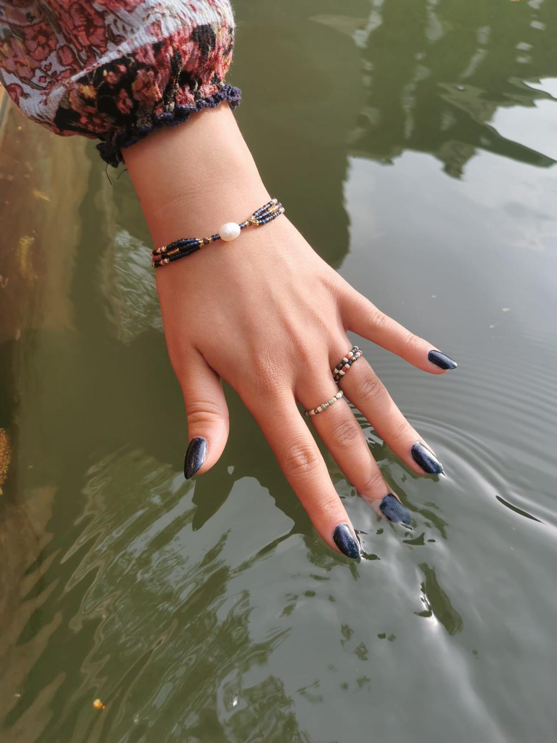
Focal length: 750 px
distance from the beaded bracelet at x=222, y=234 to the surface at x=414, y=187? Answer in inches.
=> 7.0 in.
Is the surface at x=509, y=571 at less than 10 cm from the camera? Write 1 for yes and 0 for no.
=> 0
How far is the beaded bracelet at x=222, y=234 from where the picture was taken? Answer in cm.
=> 37.3 cm.
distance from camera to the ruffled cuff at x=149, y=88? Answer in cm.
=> 34.7 cm.
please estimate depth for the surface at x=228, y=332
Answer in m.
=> 0.372 m.
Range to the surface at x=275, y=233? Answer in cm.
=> 39.3 cm.
